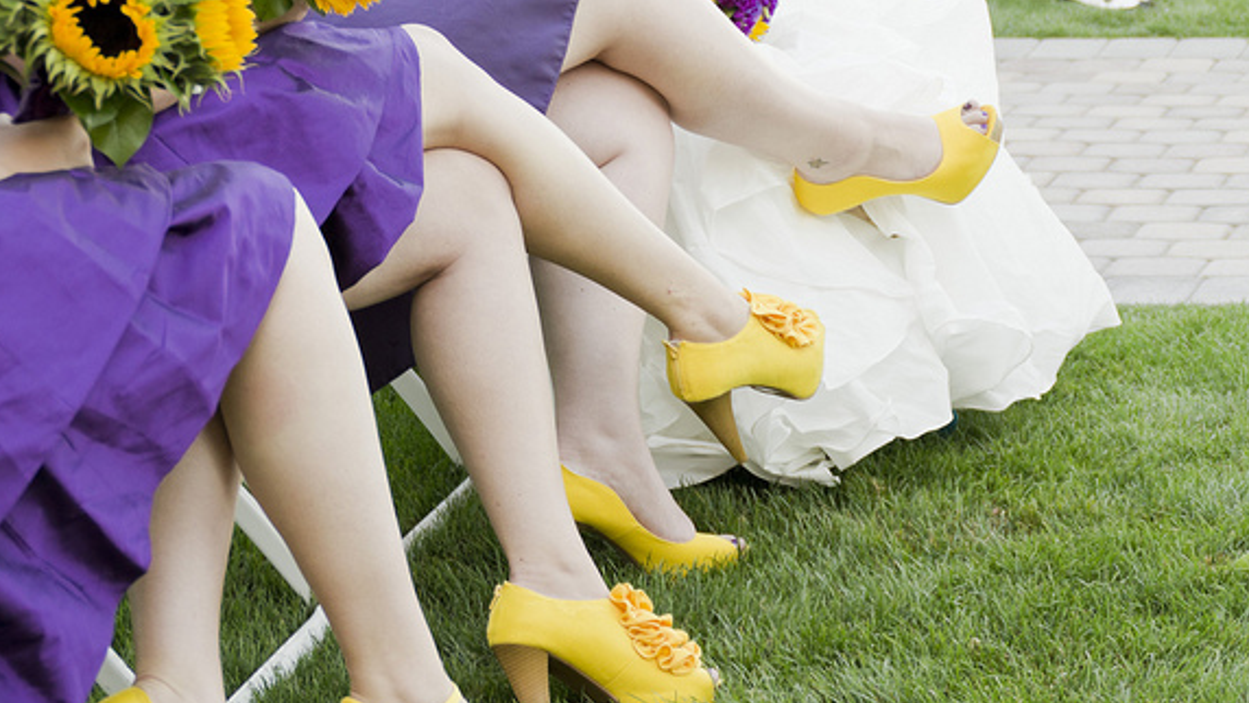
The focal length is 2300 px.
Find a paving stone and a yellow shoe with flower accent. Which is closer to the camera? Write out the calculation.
Paving stone: pixel (1121, 197), depth ≈ 404.1 cm
Yellow shoe with flower accent: pixel (597, 651), depth ≈ 229.8 cm
Comparison: 229.8 < 404.1
Closer: yellow shoe with flower accent
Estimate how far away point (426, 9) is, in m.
2.48
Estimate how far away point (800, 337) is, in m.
2.53
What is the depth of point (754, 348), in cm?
251.3
